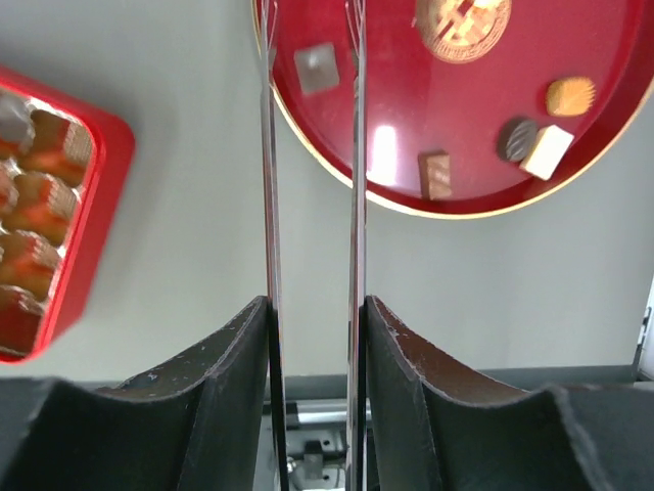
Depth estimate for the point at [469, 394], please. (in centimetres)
6.4 cm
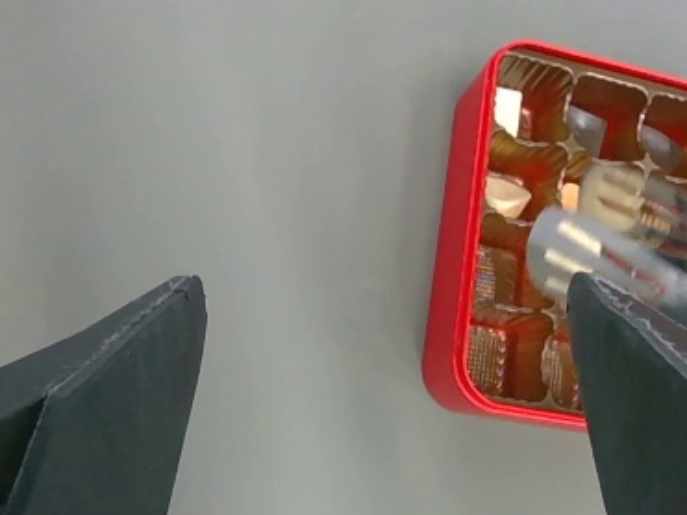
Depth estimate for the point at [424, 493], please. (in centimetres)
35.8 cm
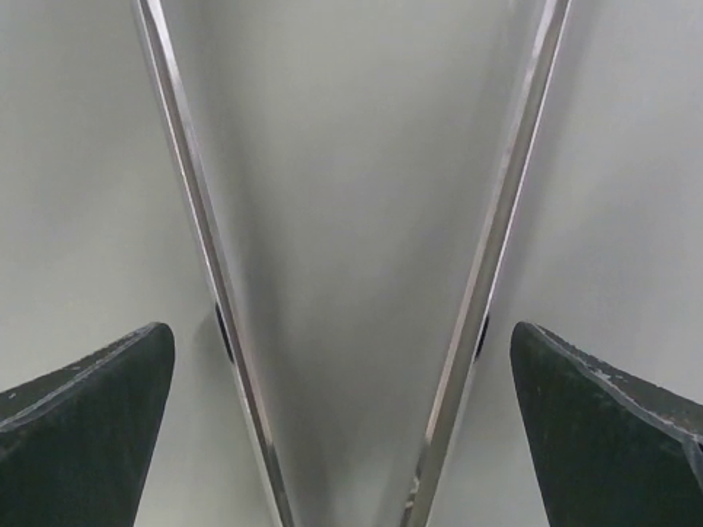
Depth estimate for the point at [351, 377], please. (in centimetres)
16.3 cm
